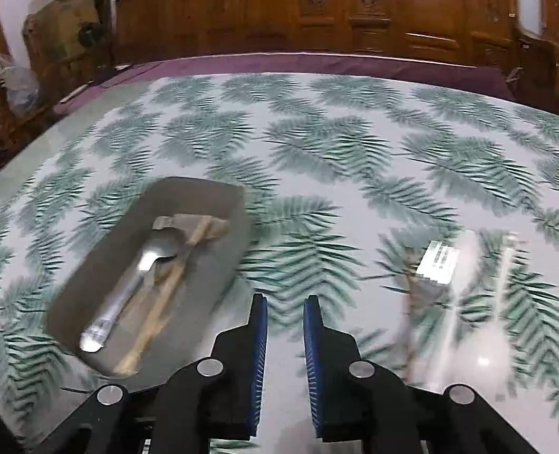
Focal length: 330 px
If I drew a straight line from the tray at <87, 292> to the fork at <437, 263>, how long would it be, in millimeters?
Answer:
330 mm
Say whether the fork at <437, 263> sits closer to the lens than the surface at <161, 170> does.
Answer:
Yep
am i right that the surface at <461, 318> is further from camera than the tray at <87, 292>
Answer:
Nope
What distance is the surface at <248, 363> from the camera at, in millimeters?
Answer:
83 mm
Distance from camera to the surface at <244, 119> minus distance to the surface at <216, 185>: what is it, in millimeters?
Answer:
216 mm
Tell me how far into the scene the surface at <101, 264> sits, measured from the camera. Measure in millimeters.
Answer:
287 mm
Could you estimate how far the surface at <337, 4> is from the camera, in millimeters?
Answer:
1079 mm
